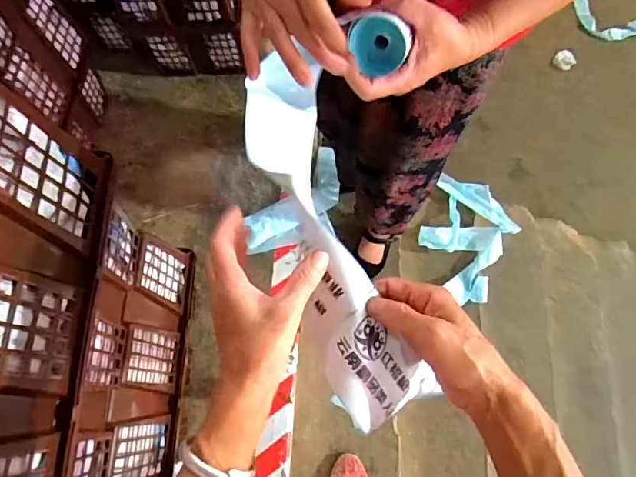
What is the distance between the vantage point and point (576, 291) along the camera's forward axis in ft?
5.590

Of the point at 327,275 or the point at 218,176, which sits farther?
the point at 218,176

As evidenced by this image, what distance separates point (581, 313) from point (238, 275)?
5.450 feet

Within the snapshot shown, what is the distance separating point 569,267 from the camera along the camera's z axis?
1732mm

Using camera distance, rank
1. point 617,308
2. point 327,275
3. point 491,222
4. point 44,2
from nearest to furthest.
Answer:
point 327,275 → point 44,2 → point 491,222 → point 617,308

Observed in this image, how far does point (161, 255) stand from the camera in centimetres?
81.2

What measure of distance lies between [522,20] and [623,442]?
5.470 feet

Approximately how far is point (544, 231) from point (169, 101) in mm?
1389

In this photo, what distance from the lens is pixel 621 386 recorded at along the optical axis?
1.615m

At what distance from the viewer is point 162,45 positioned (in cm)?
118.5

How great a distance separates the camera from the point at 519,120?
93.31 inches

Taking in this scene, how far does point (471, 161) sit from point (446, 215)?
1226mm

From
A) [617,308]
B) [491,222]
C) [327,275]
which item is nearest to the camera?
[327,275]

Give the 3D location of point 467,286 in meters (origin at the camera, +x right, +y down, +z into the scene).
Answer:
(0.443, 0.143, 1.392)

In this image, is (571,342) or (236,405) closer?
(236,405)

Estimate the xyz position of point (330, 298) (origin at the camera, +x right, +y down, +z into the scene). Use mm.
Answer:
(10, 48, 375)

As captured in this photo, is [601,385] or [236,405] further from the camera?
[601,385]

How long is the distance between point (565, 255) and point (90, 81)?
1666 millimetres

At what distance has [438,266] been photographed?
1.423 m

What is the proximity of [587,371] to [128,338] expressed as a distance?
4.969ft

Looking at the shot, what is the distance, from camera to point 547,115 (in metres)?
2.313

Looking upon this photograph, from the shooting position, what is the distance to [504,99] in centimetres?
247.8

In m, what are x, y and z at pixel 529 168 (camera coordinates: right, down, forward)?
(1.082, -0.360, 2.395)
